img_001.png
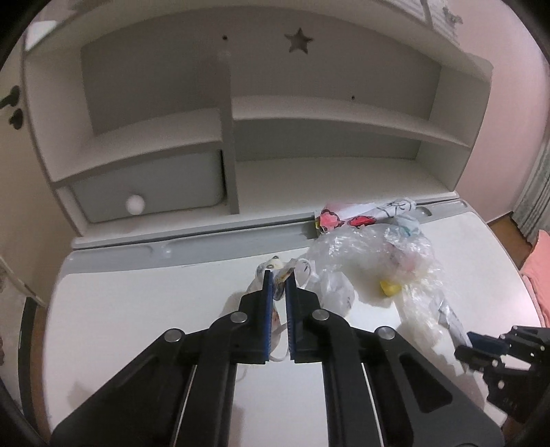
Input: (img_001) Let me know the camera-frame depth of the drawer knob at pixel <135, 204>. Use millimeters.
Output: 215 millimeters.
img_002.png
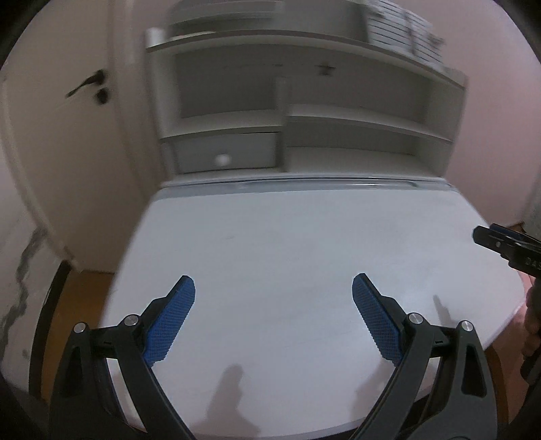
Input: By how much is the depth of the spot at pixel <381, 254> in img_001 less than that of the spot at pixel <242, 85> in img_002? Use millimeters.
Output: 234 millimeters.
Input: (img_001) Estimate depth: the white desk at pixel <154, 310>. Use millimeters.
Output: 167 millimeters.
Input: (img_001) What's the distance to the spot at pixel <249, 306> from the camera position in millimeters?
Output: 89 millimeters.
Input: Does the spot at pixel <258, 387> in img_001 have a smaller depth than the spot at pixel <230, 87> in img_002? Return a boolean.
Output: True
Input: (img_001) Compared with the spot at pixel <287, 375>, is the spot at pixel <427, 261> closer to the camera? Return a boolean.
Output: False
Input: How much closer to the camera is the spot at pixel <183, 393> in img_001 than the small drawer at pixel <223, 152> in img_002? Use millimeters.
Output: 351 millimeters.
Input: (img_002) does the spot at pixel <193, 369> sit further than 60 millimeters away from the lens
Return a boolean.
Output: True
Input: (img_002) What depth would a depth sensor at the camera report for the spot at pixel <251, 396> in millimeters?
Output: 137 millimeters.
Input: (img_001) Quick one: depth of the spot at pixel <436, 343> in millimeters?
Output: 133 millimeters.
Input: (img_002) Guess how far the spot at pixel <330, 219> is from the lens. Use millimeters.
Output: 320 millimeters.
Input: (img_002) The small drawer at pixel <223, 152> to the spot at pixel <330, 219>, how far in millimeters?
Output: 246 millimeters.
